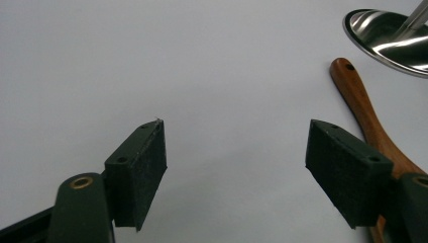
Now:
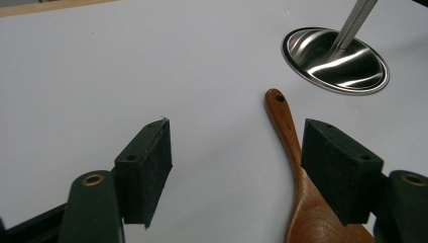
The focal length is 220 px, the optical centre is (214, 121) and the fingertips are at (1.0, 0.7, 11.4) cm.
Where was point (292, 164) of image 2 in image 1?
[367, 130]
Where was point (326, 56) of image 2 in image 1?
[395, 34]
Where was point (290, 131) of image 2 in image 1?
[364, 97]
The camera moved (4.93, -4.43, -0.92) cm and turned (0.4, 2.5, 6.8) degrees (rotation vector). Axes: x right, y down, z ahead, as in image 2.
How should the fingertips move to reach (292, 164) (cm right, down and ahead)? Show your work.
Same point in image 1: (367, 130)
Lens distortion: small
Corrected for the turn = (367, 130) rotated by (-0.4, -2.5, -6.8) degrees = (353, 114)
Shift in x = 353 − 292 = 61 px
Pixels from centre = 353 − 214 = 139 px
Depth = (focal length × move right − pixels from centre × move ahead) ÷ shift = (220 × 4.93 − 139 × (-0.92)) ÷ 61 = (1084.6 − (-127.88)) ÷ 61 = 1212.48 ÷ 61 = 19.9 cm
Right of the camera = (x − centre x) × depth ÷ focal length = (292 − 214) × 19.9 ÷ 220 = 7.1 cm
Down from the camera = (y − centre y) × depth ÷ focal length = (164 − 121) × 19.9 ÷ 220 = 3.9 cm
From the fingertips = (right, down, depth) − fingertips = (7.1, 3.9, 19.9) − (1.0, 0.7, 11.4) = (6.1, 3.2, 8.5) cm
Between the fingers? no
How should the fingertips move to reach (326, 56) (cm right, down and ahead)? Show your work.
Same point in image 1: (395, 34)
Lens distortion: small
Corrected for the turn = (395, 34) rotated by (-0.4, -2.5, -6.8) degrees = (368, 19)
Shift in x = 368 − 326 = 42 px
Pixels from centre = 368 − 214 = 154 px
Depth = (focal length × move right − pixels from centre × move ahead) ÷ shift = (220 × 4.93 − 154 × (-0.92)) ÷ 42 = (1084.6 − (-141.68)) ÷ 42 = 1226.28 ÷ 42 = 29.2 cm
Right of the camera ≈ 15.1 cm
Down from the camera ≈ -8.8 cm
From the fingertips = (right, down, depth) − fingertips = (15.1, -8.8, 29.2) − (1.0, 0.7, 11.4) = (14.1, -9.5, 17.8) cm
Between the fingers? no
